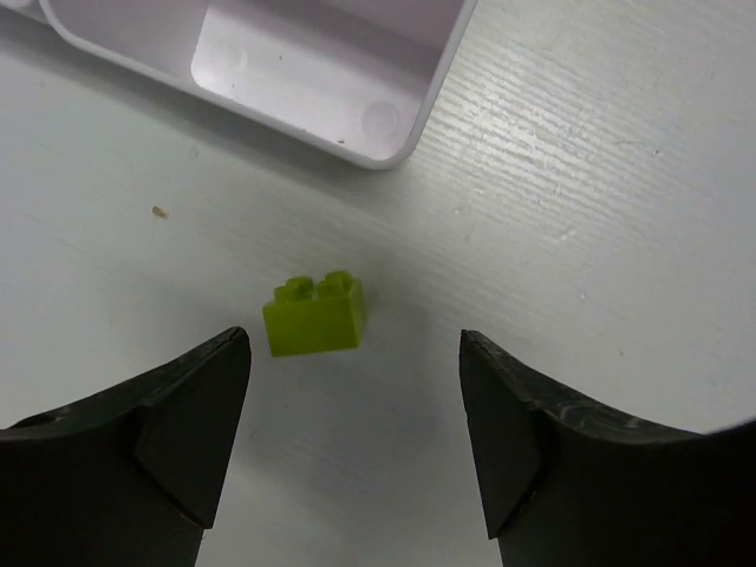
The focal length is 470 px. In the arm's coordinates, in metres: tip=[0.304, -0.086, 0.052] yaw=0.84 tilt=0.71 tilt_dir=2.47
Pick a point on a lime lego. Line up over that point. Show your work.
Lime lego: at (314, 313)
Where the gripper would land: (355, 329)
Offset right in the picture ≈ -0.014 m
Offset up in the picture ≈ 0.005 m
Picture right, in the arm's axes = (cos(yaw), sin(yaw)) = (cos(0.84), sin(0.84)) = (0.667, 0.745)
Picture up, in the arm's axes = (-sin(yaw), cos(yaw)) = (-0.745, 0.667)
Move = offset right × picture right + offset up × picture up = -0.014 × (0.667, 0.745) + 0.005 × (-0.745, 0.667) = (-0.013, -0.007) m
Target = tip + move = (0.304, -0.086) + (-0.013, -0.007) = (0.291, -0.093) m
Length of the move = √((-0.013)² + (-0.007)²) = 0.015 m
Lined up to begin with (within 0.02 m)? 0.015 < 0.02, so yes
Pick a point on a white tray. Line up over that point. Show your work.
White tray: at (396, 130)
Where the gripper would land: (355, 329)
Offset right in the picture ≈ 0.014 m
Offset up in the picture ≈ 0.070 m
Picture right, in the arm's axes = (cos(yaw), sin(yaw)) = (cos(0.84), sin(0.84)) = (0.667, 0.745)
Picture up, in the arm's axes = (-sin(yaw), cos(yaw)) = (-0.745, 0.667)
Move = offset right × picture right + offset up × picture up = 0.014 × (0.667, 0.745) + 0.070 × (-0.745, 0.667) = (-0.043, 0.057) m
Target = tip + move = (0.304, -0.086) + (-0.043, 0.057) = (0.261, -0.029) m
Length of the move = √((-0.043)² + 0.057²) = 0.071 m
Lined up to begin with (within 0.02 m)? 0.071 ≥ 0.02, so no
